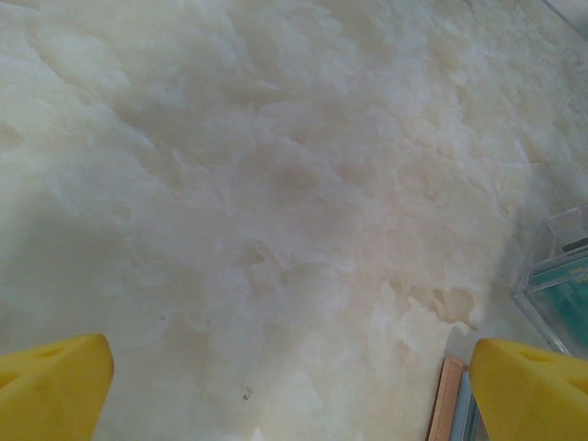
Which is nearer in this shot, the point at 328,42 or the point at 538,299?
the point at 328,42

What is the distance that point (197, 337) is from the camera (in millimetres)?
167

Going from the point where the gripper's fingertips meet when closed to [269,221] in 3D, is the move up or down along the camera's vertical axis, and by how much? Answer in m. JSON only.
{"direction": "up", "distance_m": 0.035}

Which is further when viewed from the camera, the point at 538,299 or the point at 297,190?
the point at 538,299

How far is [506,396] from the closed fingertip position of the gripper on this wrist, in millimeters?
50

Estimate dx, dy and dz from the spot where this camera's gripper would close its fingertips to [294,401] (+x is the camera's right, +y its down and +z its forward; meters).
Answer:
(0.002, 0.055, 0.086)

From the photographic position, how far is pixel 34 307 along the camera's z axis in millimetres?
143

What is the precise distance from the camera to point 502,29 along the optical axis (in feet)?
1.251

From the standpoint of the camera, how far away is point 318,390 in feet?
0.611

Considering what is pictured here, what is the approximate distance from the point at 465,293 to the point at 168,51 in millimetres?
245

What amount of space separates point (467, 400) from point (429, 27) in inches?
11.90

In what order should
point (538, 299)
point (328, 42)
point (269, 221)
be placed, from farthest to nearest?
1. point (538, 299)
2. point (328, 42)
3. point (269, 221)

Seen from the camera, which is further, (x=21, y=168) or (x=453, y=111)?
(x=453, y=111)

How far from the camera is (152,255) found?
0.168 m

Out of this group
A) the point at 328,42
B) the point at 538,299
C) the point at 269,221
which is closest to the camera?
the point at 269,221

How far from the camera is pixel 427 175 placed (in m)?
0.267

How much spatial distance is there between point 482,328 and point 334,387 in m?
0.127

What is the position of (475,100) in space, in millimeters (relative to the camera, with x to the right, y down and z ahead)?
(168, -110, 322)

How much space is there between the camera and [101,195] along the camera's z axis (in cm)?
16.5

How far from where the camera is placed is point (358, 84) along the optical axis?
0.853 feet

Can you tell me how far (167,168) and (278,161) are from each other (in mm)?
64

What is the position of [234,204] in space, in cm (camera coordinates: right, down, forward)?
(-2.8, -1.0, 19.3)

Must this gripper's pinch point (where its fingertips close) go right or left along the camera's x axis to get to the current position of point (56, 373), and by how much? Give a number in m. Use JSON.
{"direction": "left", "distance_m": 0.048}

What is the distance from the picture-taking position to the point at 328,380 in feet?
0.623

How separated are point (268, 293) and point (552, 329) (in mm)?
243

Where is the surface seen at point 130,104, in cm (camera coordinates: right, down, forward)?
(-8.0, -6.1, 18.3)

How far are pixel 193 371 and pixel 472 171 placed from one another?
257mm
